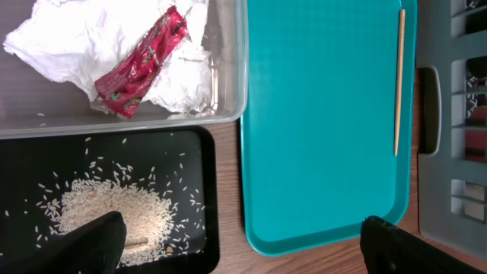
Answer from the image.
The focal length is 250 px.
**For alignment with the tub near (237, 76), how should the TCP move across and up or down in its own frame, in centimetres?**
left: 1 centimetre / up: 2 centimetres

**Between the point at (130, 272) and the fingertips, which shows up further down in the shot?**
the point at (130, 272)

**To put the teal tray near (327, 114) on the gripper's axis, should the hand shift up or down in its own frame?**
down

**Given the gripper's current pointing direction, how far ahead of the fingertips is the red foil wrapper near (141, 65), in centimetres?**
19 centimetres

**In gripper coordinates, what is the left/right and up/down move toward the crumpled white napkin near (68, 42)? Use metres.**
left: 0.18 metres / up: 0.05 metres

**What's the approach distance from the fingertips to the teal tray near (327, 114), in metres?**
0.29 metres

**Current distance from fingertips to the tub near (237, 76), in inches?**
7 inches

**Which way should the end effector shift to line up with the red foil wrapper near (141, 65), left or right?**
left

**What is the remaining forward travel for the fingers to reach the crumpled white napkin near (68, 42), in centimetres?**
20 centimetres

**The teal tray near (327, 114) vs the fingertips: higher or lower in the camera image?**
higher

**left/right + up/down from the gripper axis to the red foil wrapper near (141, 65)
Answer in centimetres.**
left: 10 centimetres / up: 3 centimetres

